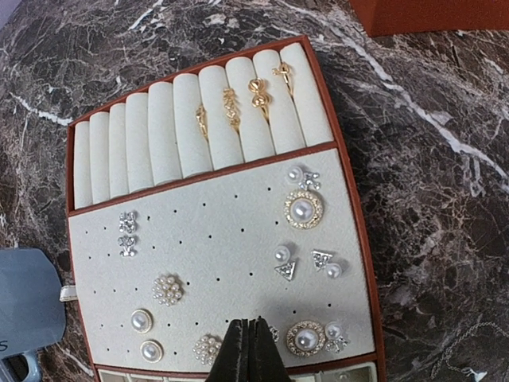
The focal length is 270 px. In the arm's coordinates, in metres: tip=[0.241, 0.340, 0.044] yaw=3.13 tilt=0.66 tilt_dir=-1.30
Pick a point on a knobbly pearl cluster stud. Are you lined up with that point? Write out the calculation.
Knobbly pearl cluster stud: pixel (207, 348)
Going straight down, the gripper lands at: (263, 309)
Offset right in the image ~ -0.020 m
Offset up in the image ~ -0.013 m
Image right, in the arm's axes = (cos(yaw), sin(yaw)) = (cos(3.13), sin(3.13)) = (-1.000, 0.012)
Image up, in the arm's axes = (-sin(yaw), cos(yaw)) = (-0.012, -1.000)
Move = offset right * image right + offset up * image up = -0.020 * (-1.000, 0.012) + (-0.013) * (-0.012, -1.000) = (0.020, 0.013) m
Target = tip + move = (0.241, 0.340) + (0.020, 0.013) = (0.261, 0.353) m
Distance to move = sqrt(0.020**2 + 0.013**2) = 0.024 m
Lined up (within 0.02 m)? 0.024 >= 0.02, so no
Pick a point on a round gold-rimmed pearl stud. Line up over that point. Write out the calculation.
Round gold-rimmed pearl stud: pixel (304, 337)
Going straight down, the gripper lands at: (263, 309)
Offset right in the image ~ 0.021 m
Offset up in the image ~ -0.006 m
Image right, in the arm's axes = (cos(yaw), sin(yaw)) = (cos(3.13), sin(3.13)) = (-1.000, 0.012)
Image up, in the arm's axes = (-sin(yaw), cos(yaw)) = (-0.012, -1.000)
Move = offset right * image right + offset up * image up = 0.021 * (-1.000, 0.012) + (-0.006) * (-0.012, -1.000) = (-0.021, 0.006) m
Target = tip + move = (0.241, 0.340) + (-0.021, 0.006) = (0.220, 0.346) m
Distance to move = sqrt((-0.021)**2 + 0.006**2) = 0.022 m
Lined up already (within 0.02 m)? 0.022 >= 0.02, so no
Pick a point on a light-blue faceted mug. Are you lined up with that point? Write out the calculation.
Light-blue faceted mug: pixel (29, 306)
Going straight down, the gripper lands at: (263, 309)
Offset right in the image ~ -0.147 m
Offset up in the image ~ -0.016 m
Image right, in the arm's axes = (cos(yaw), sin(yaw)) = (cos(3.13), sin(3.13)) = (-1.000, 0.012)
Image up, in the arm's axes = (-sin(yaw), cos(yaw)) = (-0.012, -1.000)
Move = offset right * image right + offset up * image up = -0.147 * (-1.000, 0.012) + (-0.016) * (-0.012, -1.000) = (0.147, 0.014) m
Target = tip + move = (0.241, 0.340) + (0.147, 0.014) = (0.388, 0.354) m
Distance to move = sqrt(0.147**2 + 0.014**2) = 0.148 m
Lined up (within 0.02 m)? 0.148 >= 0.02, so no
